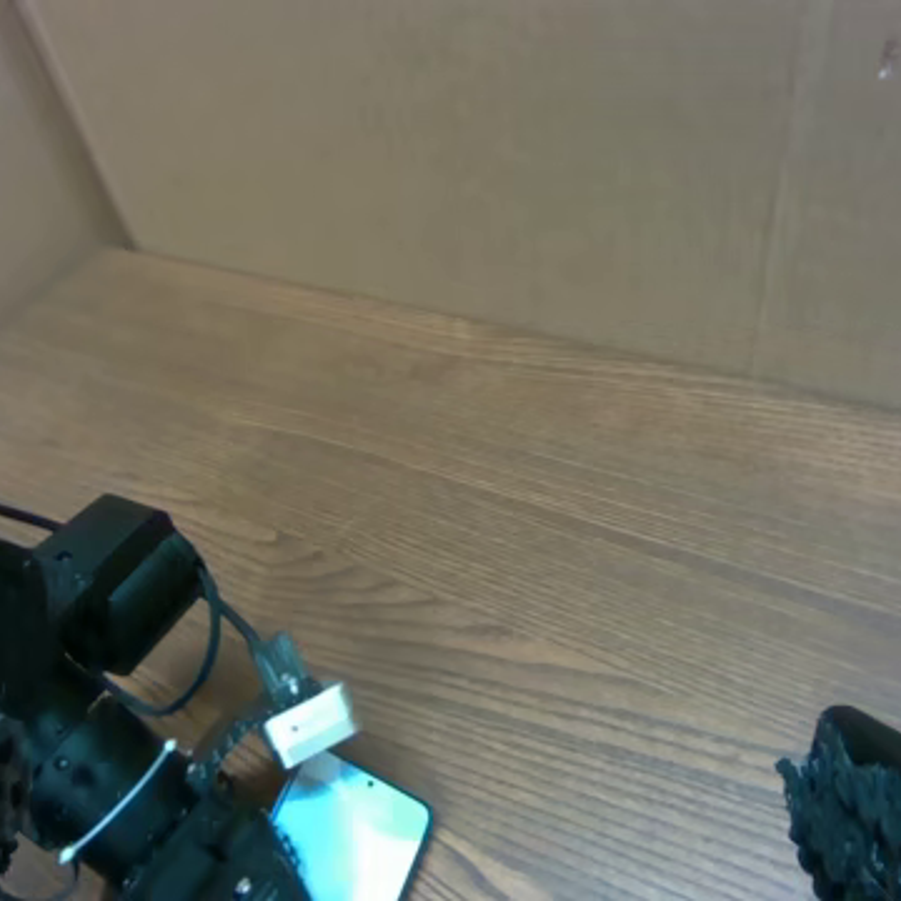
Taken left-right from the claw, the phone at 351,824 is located 38 millimetres left.
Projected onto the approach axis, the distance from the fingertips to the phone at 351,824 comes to 212 millimetres.
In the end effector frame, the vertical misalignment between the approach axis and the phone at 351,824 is 262 millimetres down.
